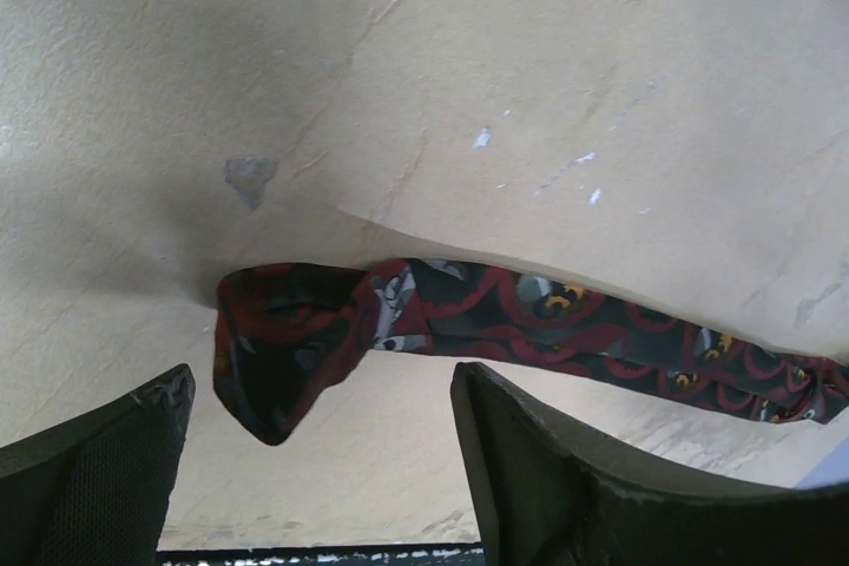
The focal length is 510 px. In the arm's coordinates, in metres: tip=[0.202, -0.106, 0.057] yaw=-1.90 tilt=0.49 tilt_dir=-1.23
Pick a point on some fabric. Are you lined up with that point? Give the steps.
Fabric: at (578, 344)
Where the gripper would land: (332, 373)
Error right in the image ~ 0.147 m
Error up in the image ~ -0.059 m (measured in the arm's xy plane; from this camera angle, the point appears above the landing spot)
Image right, in the arm's axes = (cos(yaw), sin(yaw)) = (cos(-1.90), sin(-1.90)) = (-0.323, -0.946)
Image up, in the arm's axes = (-sin(yaw), cos(yaw)) = (0.946, -0.323)
Move = error right * image right + error up * image up = 0.147 * (-0.323, -0.946) + (-0.059) * (0.946, -0.323) = (-0.103, -0.120) m
Goal = tip + move = (0.202, -0.106) + (-0.103, -0.120) = (0.099, -0.226) m
Length of the move = sqrt((-0.103)**2 + (-0.120)**2) = 0.158 m
Lined up (within 0.02 m)? 0.158 >= 0.02, so no
